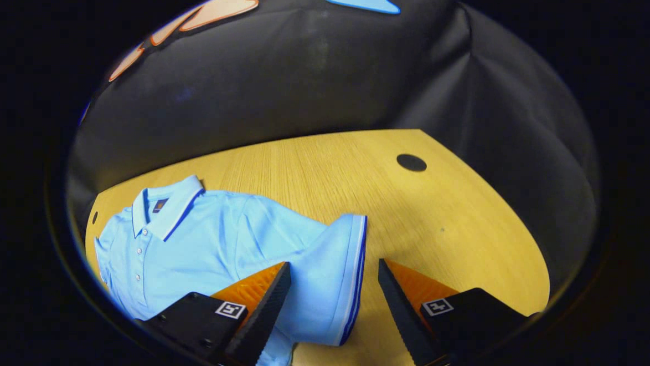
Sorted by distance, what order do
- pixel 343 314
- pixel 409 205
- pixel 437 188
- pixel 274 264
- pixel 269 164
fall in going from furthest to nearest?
pixel 269 164
pixel 437 188
pixel 409 205
pixel 274 264
pixel 343 314

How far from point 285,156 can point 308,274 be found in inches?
8.03

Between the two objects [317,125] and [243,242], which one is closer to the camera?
[243,242]

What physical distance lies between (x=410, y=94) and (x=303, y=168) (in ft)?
1.141

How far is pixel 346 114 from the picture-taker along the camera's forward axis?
13.38 inches

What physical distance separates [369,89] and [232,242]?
375 mm

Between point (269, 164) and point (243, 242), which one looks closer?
point (243, 242)

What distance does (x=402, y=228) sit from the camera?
0.165 metres

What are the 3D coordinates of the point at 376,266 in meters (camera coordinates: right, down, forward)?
(0.045, 0.083, 0.135)

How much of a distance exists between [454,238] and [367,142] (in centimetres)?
23.4

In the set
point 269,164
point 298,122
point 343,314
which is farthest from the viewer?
point 298,122

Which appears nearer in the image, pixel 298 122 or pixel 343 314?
pixel 343 314

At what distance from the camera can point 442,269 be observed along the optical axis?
122mm

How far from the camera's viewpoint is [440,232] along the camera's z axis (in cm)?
15.7

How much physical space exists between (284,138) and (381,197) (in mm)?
232

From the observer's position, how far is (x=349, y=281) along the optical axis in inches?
4.73

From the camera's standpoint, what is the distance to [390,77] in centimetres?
29.9

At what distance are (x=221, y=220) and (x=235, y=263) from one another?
61 mm

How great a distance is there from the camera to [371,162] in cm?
25.9

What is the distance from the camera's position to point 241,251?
0.148 m

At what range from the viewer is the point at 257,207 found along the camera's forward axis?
0.617 ft

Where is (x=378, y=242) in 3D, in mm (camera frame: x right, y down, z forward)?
(50, 64, 154)

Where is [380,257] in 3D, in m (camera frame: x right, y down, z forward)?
(0.050, 0.076, 0.142)
